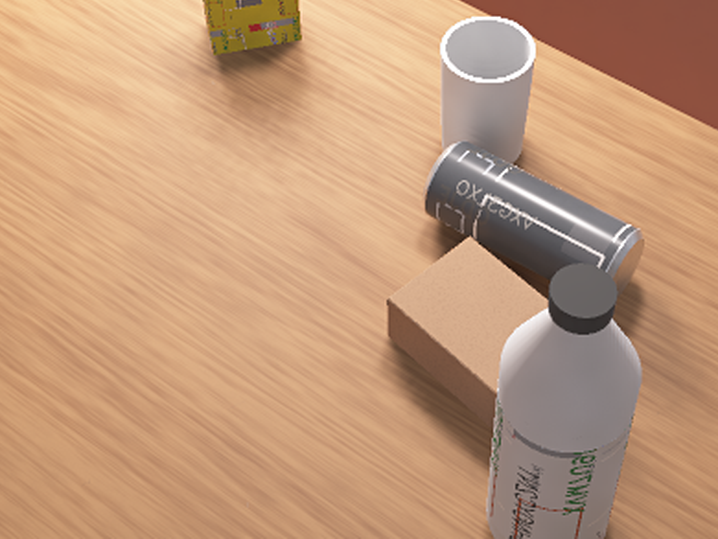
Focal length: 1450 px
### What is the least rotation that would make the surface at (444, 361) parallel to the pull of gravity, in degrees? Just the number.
1

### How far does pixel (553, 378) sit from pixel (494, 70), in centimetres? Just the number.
34.4

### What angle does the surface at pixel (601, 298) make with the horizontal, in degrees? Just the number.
1

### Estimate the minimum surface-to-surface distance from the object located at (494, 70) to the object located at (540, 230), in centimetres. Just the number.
0.6

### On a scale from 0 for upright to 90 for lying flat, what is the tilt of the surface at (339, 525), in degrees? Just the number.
90

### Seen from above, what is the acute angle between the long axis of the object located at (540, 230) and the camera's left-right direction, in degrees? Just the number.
36

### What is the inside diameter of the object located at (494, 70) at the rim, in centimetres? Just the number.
5.3

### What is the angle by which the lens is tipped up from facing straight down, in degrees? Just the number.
37

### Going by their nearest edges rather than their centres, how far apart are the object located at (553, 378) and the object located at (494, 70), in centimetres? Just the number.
21.4

